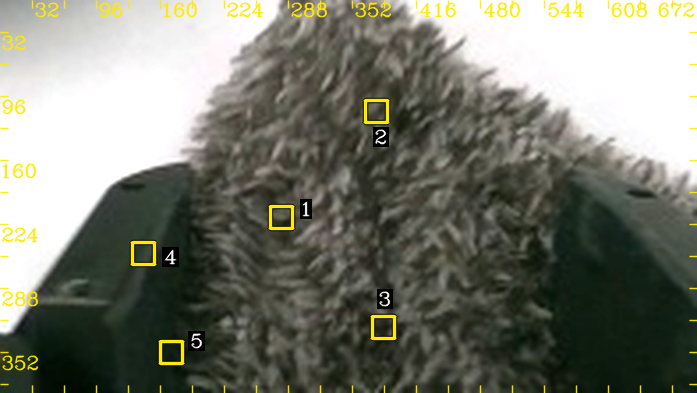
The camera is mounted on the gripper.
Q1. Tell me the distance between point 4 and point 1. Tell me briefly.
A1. I get 20mm.

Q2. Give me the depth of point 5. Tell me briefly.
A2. It's about 82mm away.

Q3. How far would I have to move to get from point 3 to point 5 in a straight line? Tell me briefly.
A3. It's about 23mm.

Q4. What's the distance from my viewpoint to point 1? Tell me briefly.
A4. Close to 90mm.

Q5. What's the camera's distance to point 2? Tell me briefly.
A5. About 97mm.

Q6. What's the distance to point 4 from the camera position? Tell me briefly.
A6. Close to 75mm.

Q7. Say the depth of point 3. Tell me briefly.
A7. Somewhere near 86mm.

